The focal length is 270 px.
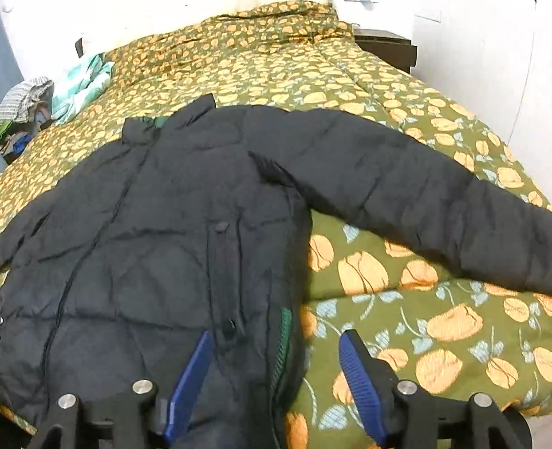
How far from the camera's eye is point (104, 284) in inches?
9.14

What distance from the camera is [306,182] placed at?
306 millimetres

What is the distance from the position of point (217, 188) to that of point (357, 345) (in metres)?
0.269

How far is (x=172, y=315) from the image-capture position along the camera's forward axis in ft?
0.670

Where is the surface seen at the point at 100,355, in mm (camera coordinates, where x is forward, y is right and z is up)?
(178, -151, -106)

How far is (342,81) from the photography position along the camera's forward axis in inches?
22.95

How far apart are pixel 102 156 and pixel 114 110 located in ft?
1.781

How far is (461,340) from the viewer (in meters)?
0.167

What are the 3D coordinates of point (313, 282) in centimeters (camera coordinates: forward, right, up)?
(26.0, 3.7, -5.6)

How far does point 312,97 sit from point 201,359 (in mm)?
562

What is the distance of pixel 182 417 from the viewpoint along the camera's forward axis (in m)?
0.061

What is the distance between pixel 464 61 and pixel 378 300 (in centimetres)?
161.8

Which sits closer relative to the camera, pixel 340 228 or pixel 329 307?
pixel 329 307

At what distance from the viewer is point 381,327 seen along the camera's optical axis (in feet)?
0.693

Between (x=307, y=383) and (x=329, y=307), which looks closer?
(x=307, y=383)

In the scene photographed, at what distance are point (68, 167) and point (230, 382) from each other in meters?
0.731

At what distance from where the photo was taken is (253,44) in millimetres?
1077

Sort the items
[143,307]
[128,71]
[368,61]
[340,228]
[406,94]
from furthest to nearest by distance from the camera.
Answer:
[128,71], [368,61], [406,94], [340,228], [143,307]

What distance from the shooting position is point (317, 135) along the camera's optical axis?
0.358 metres

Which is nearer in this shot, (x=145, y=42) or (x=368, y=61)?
(x=368, y=61)

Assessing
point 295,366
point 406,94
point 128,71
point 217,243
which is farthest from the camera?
point 128,71

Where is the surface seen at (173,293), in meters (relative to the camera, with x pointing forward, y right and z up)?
(0.219, -0.089, -0.058)

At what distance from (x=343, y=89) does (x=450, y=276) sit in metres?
0.470
